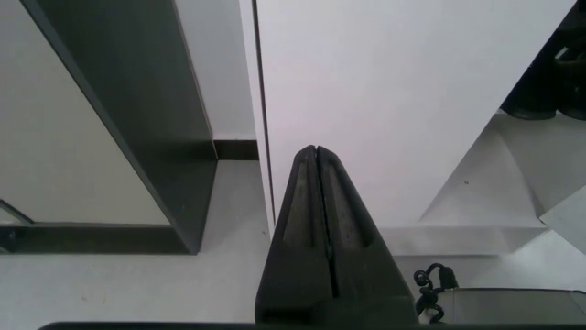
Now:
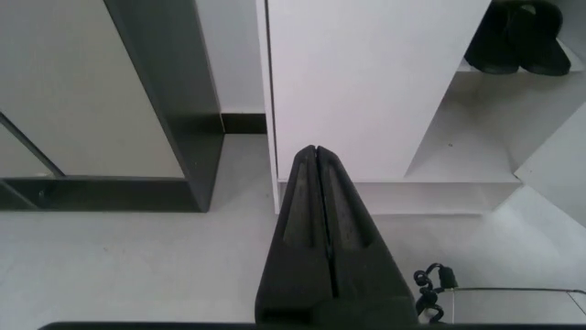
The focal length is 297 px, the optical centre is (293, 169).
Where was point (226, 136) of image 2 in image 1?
[219, 162]
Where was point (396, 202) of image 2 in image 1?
[406, 242]
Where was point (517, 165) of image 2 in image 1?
[544, 209]
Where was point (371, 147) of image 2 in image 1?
[381, 194]
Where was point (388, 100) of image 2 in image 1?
[404, 149]
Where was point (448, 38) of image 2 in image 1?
[481, 85]
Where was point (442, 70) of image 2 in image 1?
[471, 119]
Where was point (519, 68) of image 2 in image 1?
[556, 113]
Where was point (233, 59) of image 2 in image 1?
[226, 84]
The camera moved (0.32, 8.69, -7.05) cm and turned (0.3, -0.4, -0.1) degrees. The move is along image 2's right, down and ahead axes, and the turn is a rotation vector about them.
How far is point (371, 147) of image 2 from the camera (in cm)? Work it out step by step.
In image 1: (381, 194)
Lens distortion: small
With the camera's turn undone = (381, 194) rotated by (-0.3, 0.4, 0.1) degrees = (383, 196)
Disparity in y = 196 - 147 = 49 px
Pixels from centre = 196 - 169 = 27 px
Depth = (focal length · move down - pixels from centre · move ahead) / disparity = (297 · 8.69 - 27 · (-7.05)) / 49 = (2580.93 - (-190.35)) / 49 = 2771.28 / 49 = 56.6 cm
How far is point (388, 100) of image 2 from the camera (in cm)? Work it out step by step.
In image 1: (404, 149)
Lens distortion: small
With the camera's turn undone = (404, 149) rotated by (-0.3, 0.4, 0.1) degrees = (406, 151)
Disparity in y = 151 - 100 = 51 px
Pixels from centre = 151 - 169 = -18 px
Depth = (focal length · move down - pixels from centre · move ahead) / disparity = (297 · 8.69 - (-18) · (-7.05)) / 51 = (2580.93 - 126.9) / 51 = 2454.03 / 51 = 48.1 cm
